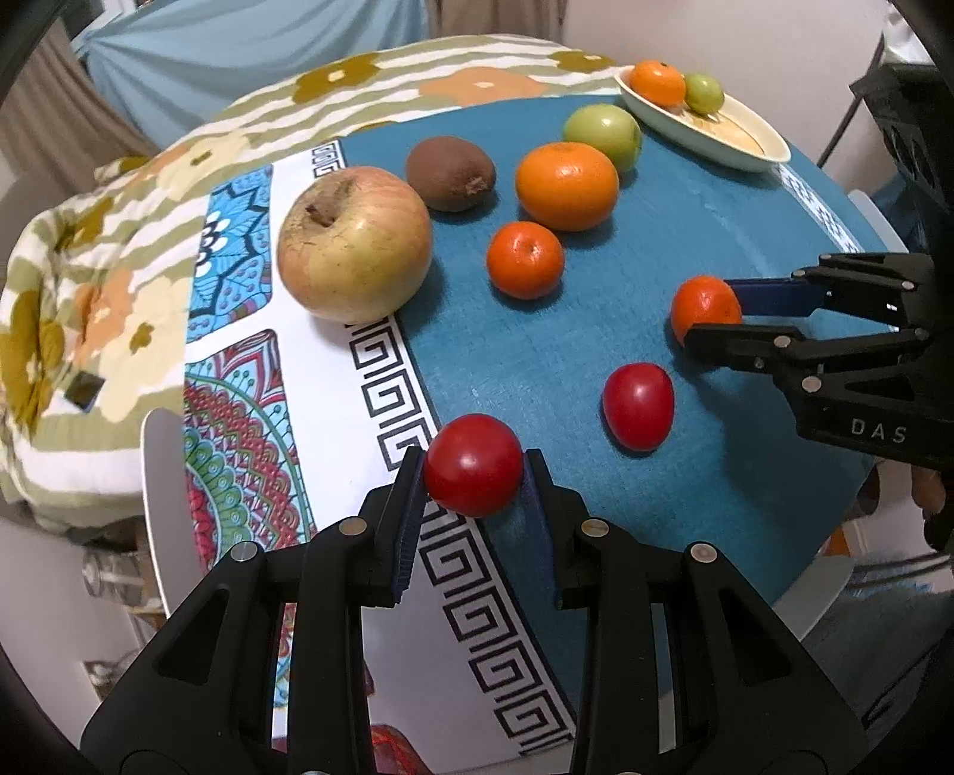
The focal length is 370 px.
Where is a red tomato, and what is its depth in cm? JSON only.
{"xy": [475, 458], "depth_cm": 10.4}
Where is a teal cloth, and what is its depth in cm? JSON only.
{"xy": [733, 480], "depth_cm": 13.3}
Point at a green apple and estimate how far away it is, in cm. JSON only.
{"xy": [604, 127], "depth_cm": 18.7}
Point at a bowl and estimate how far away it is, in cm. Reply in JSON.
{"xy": [737, 138], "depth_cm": 26.7}
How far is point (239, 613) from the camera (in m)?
0.046
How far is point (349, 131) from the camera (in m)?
0.592
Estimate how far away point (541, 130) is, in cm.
25.9
